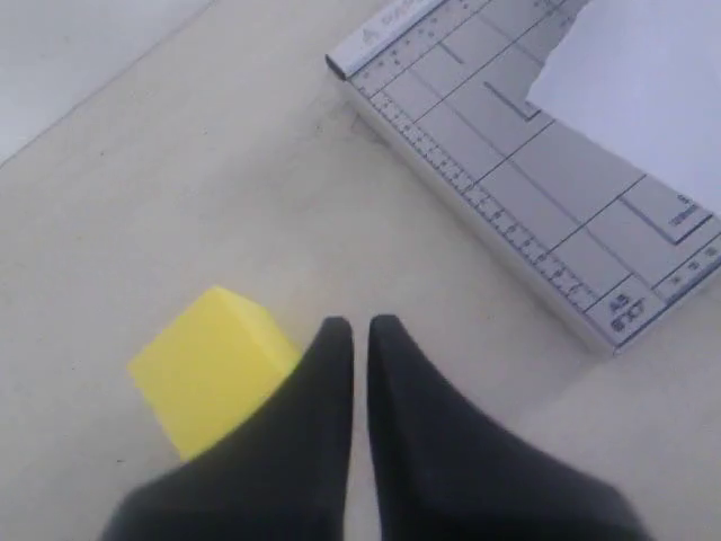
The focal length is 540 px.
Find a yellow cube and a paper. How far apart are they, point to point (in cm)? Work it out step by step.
Yellow cube: pixel (223, 355), depth ≈ 25.8 cm
Paper: pixel (632, 78), depth ≈ 27.6 cm
Gap across the image ≈ 24.4 cm
Depth gap = 27.6 - 25.8 = 1.8 cm
Straight-line distance = √(gap across the image² + depth gap²) = √(24.4² + 1.8²) = 24.5 cm
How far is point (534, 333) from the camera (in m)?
0.28
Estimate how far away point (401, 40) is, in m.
0.32
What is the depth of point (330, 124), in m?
0.36
